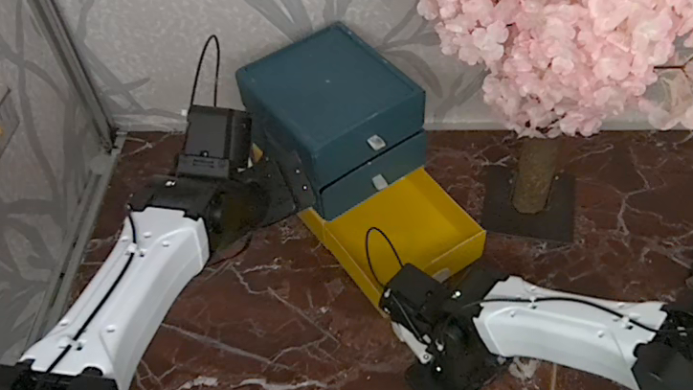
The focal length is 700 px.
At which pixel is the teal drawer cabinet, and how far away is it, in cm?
(358, 116), 93.5 cm
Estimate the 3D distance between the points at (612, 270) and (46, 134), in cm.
89.8
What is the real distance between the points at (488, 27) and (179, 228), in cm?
38.2
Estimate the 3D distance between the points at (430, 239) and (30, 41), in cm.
66.8
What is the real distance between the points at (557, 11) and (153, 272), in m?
0.423
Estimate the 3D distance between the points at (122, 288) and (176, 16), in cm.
68.8
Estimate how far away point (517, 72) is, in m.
0.774
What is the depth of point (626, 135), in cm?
122.6
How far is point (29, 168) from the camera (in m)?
1.054
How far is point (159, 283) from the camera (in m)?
0.548
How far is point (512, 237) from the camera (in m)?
1.080
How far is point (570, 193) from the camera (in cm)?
114.7
